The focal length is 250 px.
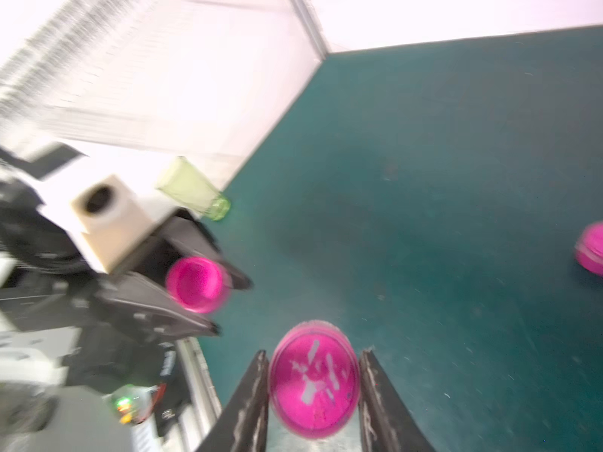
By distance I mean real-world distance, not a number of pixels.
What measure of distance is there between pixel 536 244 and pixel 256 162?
0.570 metres

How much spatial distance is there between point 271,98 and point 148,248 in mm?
635

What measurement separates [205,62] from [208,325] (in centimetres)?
63.6

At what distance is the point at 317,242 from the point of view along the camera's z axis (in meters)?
0.422

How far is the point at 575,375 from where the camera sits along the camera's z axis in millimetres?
206

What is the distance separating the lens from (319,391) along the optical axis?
8.5 cm

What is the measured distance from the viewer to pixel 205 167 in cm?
69.5

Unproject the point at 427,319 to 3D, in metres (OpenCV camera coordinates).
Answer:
(0.143, 0.097, 0.283)

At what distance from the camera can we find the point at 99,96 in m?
0.538

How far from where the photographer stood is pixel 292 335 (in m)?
0.093

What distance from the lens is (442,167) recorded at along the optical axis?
1.208 feet

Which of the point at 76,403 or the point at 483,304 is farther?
the point at 76,403

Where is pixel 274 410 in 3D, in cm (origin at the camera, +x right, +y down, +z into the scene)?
(-0.9, 5.8, 8.6)

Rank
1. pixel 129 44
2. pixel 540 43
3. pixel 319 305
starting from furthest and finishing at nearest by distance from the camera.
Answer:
pixel 129 44 > pixel 540 43 > pixel 319 305

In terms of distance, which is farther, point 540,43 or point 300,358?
point 540,43

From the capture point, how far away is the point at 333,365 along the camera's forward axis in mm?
87

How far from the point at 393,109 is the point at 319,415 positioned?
519 millimetres

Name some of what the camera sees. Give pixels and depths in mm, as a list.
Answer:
- magenta lid (314, 387): 86 mm
